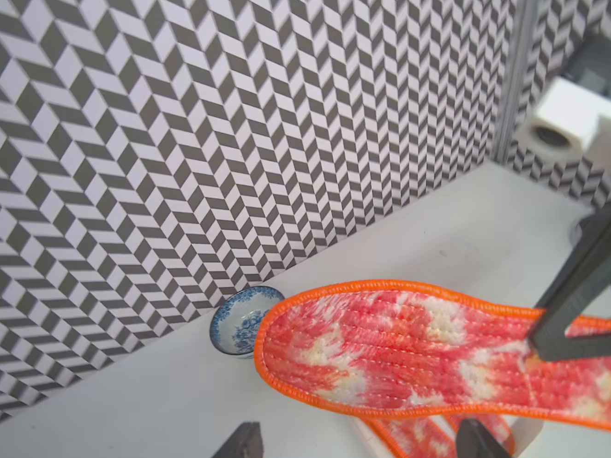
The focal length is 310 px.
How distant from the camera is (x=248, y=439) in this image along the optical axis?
0.254 feet

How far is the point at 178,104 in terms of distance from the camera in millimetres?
440

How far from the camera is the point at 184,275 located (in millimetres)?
565

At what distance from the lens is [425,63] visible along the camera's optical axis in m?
0.596

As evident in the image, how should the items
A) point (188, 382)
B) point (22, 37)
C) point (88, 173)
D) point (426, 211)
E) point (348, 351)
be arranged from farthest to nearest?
point (426, 211) → point (188, 382) → point (88, 173) → point (22, 37) → point (348, 351)

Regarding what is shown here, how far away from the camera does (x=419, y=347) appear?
16.2 centimetres

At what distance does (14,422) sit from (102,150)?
0.414 meters

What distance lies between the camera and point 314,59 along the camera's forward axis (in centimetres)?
49.7

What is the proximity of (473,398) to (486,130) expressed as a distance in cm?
78.3

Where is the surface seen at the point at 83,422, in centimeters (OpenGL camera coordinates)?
(-32.1, -26.6, -47.6)

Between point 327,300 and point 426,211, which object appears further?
point 426,211

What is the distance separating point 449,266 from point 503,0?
51.9 centimetres

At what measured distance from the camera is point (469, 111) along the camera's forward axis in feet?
2.336

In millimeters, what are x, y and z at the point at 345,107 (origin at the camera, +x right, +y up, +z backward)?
(77, 202, -564)

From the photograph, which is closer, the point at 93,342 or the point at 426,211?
the point at 93,342

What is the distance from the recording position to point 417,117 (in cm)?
65.0

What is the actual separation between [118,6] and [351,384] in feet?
1.407

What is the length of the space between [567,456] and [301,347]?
1.201 feet

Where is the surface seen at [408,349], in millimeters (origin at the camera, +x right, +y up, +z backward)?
(58, -63, -164)

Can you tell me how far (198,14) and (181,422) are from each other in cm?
49.8

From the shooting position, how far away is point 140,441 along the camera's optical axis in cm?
43.5

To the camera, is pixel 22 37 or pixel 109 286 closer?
pixel 22 37

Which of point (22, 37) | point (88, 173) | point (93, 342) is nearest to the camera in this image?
point (22, 37)
